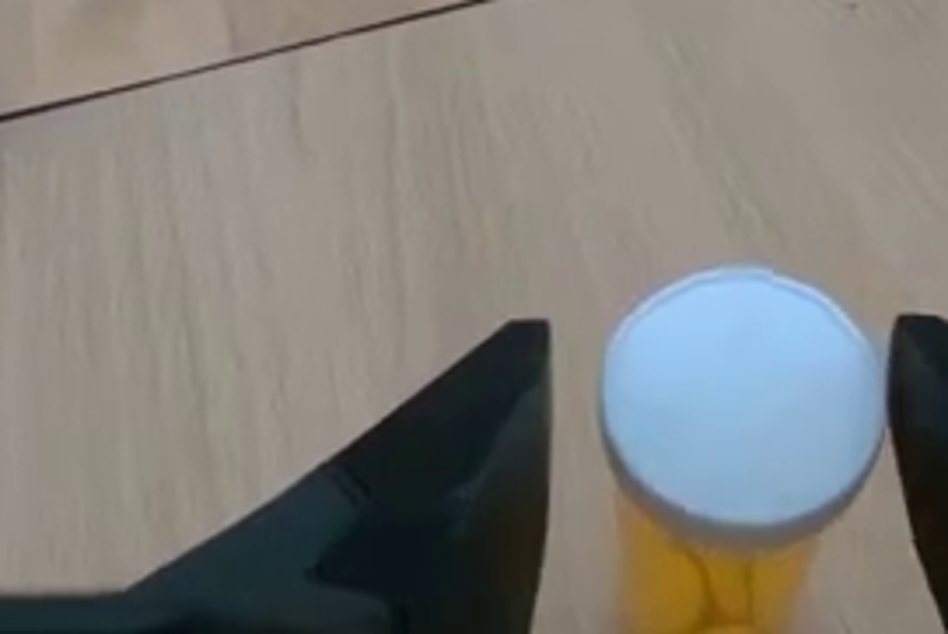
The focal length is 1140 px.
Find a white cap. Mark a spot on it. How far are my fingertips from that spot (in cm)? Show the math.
Where the fingertips would meet: at (721, 364), depth: about 10.9 cm
White cap: at (739, 387), depth: about 10.0 cm
Forward = object depth - fingertip depth = 10.0 - 10.9 = -0.9 cm
Right of the fingertips: about 0.1 cm
Down from the fingertips: about 0.0 cm
Straight-line distance = sqrt(forward^2 + right^2 + down^2) = sqrt((-0.9)^2 + 0.1^2 + 0.0^2) = 0.9 cm
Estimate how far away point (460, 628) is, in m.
0.069
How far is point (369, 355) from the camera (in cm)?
17.4
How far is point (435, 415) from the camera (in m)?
0.082
